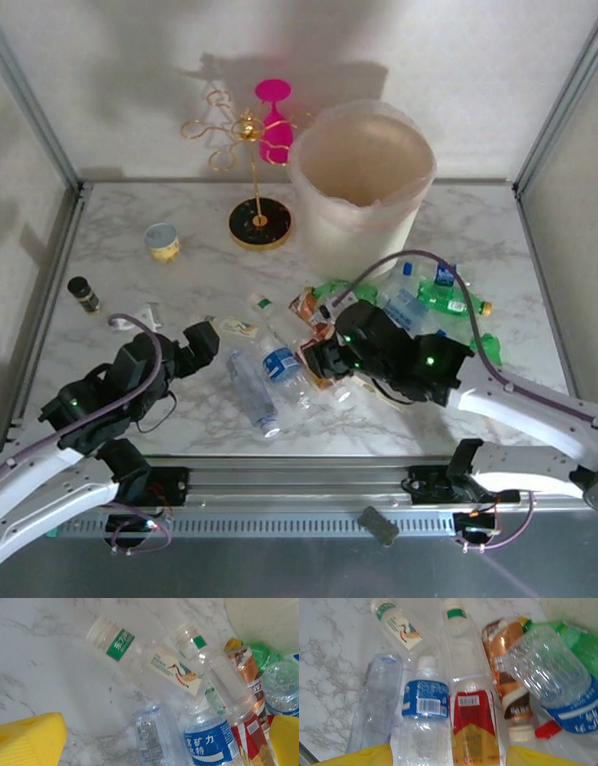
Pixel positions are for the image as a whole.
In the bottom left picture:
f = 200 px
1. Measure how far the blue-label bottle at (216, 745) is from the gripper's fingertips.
Looks like 184 millimeters.
